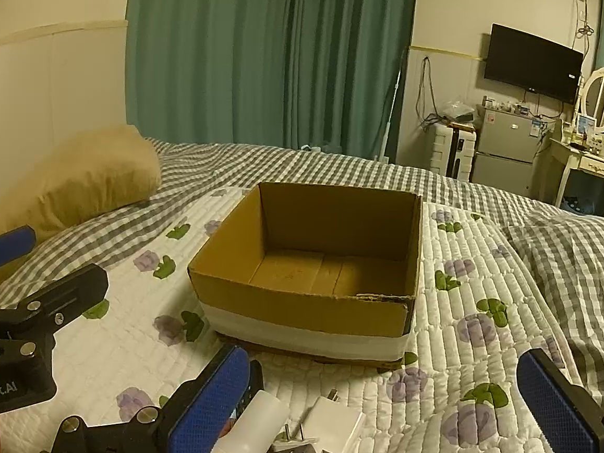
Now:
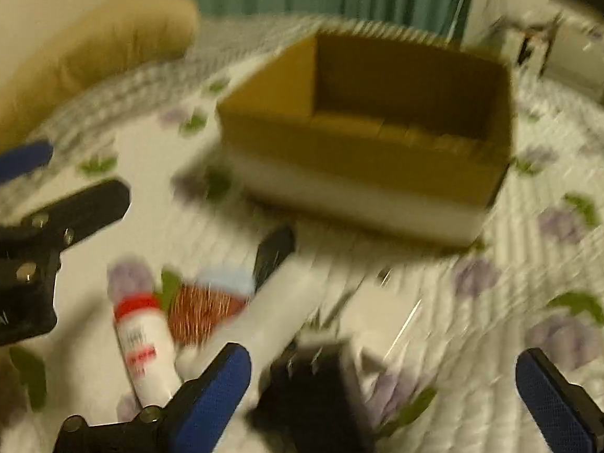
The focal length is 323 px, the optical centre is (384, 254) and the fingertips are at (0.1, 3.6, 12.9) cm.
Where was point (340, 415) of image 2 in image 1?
out of view
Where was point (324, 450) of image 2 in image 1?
out of view
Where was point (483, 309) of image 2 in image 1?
[414, 410]
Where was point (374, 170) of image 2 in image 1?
[313, 318]
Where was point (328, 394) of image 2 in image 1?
out of view
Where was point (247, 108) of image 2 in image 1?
[209, 269]
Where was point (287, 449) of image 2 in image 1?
out of view
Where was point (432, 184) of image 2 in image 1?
[358, 324]
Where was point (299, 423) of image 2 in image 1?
out of view
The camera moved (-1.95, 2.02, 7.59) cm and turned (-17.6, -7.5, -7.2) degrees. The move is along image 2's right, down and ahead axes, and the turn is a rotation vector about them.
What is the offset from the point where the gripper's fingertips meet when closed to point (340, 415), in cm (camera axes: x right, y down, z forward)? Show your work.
Same point in image 1: out of view, so can't triangulate
Depth: about 13.7 cm
Right of the camera: about -2.1 cm
Down from the camera: about 7.6 cm
From the fingertips = (right, down, depth) - fingertips = (-2.1, 7.6, 13.7) - (0.1, 3.6, 12.9) = (-2.2, 4.0, 0.8) cm
Between the fingers? no
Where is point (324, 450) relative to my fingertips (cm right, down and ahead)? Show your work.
Same point in image 1: out of view, so can't triangulate
Depth: about 13.7 cm
Right of the camera: about -3.0 cm
Down from the camera: about 9.8 cm
From the fingertips = (right, down, depth) - fingertips = (-3.0, 9.8, 13.7) - (0.1, 3.6, 12.9) = (-3.1, 6.2, 0.8) cm
Between the fingers? no
